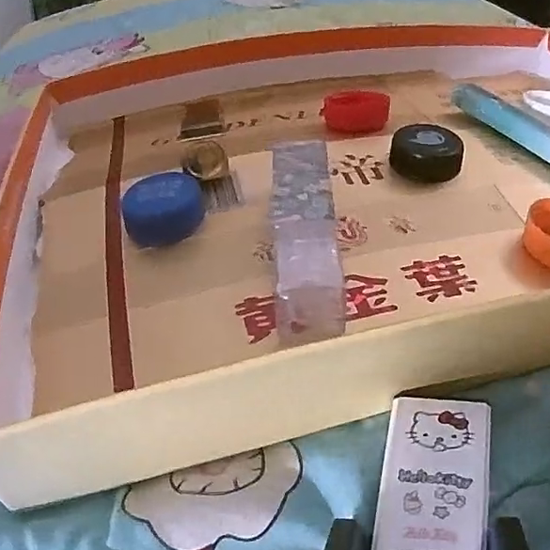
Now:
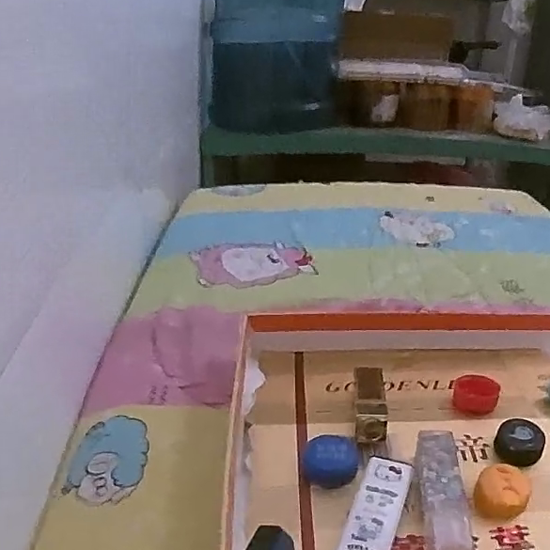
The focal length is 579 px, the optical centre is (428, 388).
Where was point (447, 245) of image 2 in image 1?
[308, 4]
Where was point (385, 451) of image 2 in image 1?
[232, 191]
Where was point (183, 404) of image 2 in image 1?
out of view
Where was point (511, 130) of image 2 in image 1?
out of view
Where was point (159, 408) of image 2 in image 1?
out of view
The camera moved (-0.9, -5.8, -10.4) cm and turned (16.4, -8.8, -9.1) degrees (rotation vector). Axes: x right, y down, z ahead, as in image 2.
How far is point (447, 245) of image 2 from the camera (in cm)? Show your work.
Match in image 1: (308, 4)
Lens distortion: too large to triangulate
Depth by eye ~ 61.4 cm
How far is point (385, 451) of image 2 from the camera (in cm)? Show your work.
Match in image 1: (232, 191)
Lens distortion: too large to triangulate
Depth by eye ~ 32.7 cm
